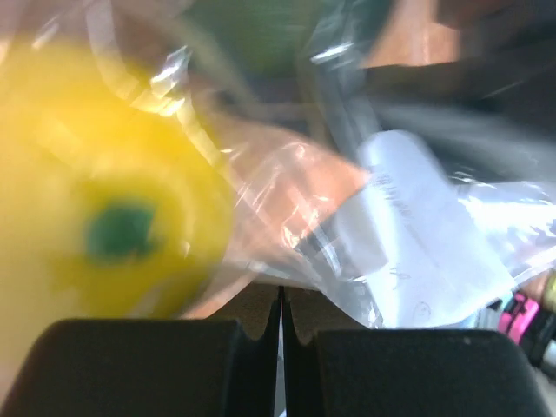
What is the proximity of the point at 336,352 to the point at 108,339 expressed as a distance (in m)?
0.022

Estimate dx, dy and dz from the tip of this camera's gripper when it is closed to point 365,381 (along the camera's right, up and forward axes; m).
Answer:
(0.008, 0.005, -0.119)

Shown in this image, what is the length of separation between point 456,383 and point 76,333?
0.035m

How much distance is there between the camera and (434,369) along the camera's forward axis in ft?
0.099

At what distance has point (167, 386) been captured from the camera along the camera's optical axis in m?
0.029

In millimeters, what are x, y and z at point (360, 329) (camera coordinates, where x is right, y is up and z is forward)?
(8, -12, 33)

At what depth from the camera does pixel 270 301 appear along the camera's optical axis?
8.9cm

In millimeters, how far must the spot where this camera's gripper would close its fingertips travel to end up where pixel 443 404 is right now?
122

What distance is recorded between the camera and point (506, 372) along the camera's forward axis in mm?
30

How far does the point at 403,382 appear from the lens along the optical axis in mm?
30

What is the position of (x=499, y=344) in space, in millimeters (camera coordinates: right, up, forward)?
(20, -13, 32)

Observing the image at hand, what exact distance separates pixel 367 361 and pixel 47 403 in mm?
28

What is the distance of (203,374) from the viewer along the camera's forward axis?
0.098 ft

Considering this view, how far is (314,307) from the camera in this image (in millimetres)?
85

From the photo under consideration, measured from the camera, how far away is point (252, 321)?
2.93 inches

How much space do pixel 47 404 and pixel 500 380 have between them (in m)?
0.039

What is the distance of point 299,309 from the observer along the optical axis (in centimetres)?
8.3

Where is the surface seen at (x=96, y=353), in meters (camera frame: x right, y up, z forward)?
(-0.017, -0.013, 0.031)
